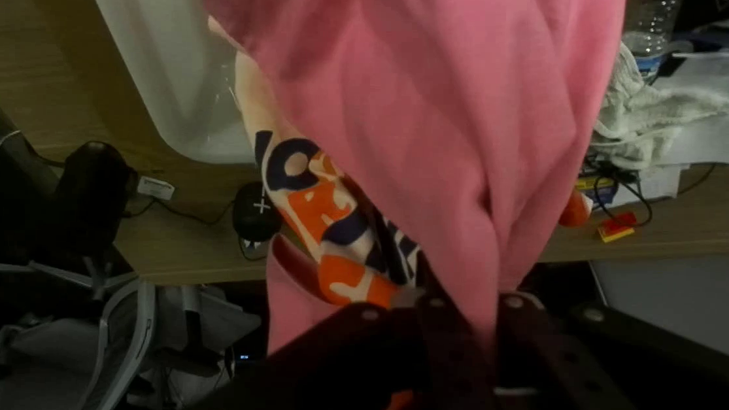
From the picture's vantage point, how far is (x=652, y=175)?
0.946 m

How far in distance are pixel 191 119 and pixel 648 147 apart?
0.799 meters

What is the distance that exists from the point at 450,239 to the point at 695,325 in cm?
140.1

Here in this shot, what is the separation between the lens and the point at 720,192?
1.004 metres

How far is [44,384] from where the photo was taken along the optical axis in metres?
2.036

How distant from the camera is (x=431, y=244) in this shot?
0.438ft

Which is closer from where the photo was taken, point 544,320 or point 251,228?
point 544,320

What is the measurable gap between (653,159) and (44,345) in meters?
2.234

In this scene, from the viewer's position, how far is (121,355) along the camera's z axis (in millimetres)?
1664

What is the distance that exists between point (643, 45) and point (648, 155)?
0.269 meters

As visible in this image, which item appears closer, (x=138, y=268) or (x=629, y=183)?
(x=629, y=183)

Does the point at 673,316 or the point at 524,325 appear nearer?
the point at 524,325

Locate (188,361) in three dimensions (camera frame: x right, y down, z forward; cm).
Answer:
(-57.1, 51.0, 154.1)

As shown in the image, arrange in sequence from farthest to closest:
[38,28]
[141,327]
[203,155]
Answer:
[141,327], [38,28], [203,155]

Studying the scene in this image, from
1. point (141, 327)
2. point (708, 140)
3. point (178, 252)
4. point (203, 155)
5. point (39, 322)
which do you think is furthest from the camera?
point (39, 322)

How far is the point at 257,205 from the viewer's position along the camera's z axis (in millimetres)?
870

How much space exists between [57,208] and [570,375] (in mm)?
883

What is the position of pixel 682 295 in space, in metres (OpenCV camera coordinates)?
(0.834, 0.239, 1.260)

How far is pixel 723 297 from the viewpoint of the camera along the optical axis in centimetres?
123.1

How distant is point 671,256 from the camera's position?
1207 millimetres

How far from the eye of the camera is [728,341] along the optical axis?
3.884 ft

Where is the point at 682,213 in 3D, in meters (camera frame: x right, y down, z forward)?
(0.698, 0.019, 1.056)

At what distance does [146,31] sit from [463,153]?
0.253 m
